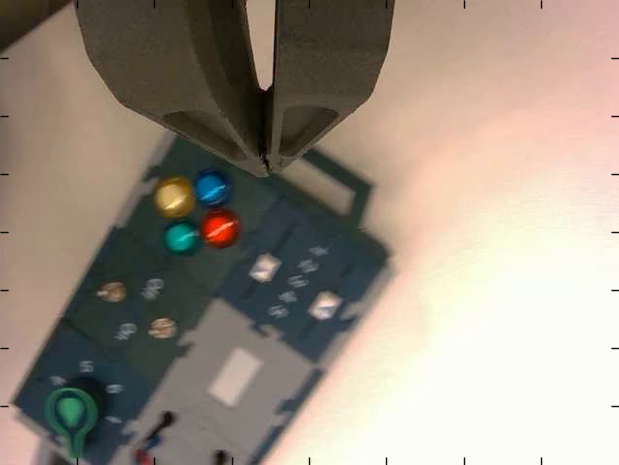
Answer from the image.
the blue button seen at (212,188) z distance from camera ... 12.8 in.
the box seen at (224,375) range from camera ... 13.6 in.
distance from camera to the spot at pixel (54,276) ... 17.7 in.
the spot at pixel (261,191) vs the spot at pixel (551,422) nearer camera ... The spot at pixel (261,191).
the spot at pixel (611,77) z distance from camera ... 14.9 in.
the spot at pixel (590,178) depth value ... 15.2 in.
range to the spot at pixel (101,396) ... 13.9 in.
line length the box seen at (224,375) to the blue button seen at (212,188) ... 6.1 in.
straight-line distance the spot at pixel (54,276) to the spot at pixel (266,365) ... 10.8 in.
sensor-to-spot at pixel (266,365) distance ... 13.5 in.
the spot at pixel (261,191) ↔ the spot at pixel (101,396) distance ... 8.8 in.
